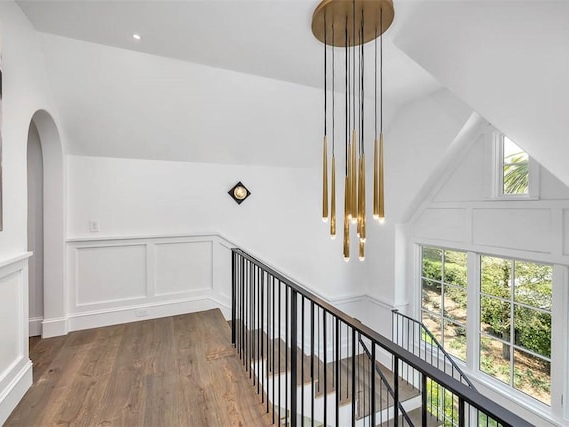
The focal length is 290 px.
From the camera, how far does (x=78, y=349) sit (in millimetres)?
2717

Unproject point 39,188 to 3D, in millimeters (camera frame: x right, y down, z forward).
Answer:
(-2496, -255, 3015)

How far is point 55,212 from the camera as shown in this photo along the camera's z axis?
118 inches

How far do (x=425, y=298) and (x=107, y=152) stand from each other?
4572mm

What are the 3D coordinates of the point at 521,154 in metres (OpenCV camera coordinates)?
(2.58, -0.64, 3.04)

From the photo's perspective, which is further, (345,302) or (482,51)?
(345,302)

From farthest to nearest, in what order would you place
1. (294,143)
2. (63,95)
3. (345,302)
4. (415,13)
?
(345,302) → (294,143) → (63,95) → (415,13)

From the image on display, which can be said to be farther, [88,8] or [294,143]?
[294,143]

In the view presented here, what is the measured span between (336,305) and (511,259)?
2.46m

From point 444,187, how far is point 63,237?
14.8 feet

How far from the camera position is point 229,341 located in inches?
112

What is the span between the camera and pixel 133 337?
2.96 m

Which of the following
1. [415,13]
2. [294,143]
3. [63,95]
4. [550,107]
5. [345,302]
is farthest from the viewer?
[345,302]

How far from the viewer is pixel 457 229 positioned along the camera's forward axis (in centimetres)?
362

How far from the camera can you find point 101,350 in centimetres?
269

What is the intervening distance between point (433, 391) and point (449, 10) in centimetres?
449

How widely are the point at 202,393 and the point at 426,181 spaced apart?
11.1ft

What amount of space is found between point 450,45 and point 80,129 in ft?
11.4

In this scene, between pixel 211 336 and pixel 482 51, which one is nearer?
pixel 482 51

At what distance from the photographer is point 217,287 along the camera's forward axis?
3.74 m

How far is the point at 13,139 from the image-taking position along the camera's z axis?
1947mm

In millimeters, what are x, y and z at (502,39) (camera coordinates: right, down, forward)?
(1403, -1118, 1805)

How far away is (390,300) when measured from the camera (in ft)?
14.2
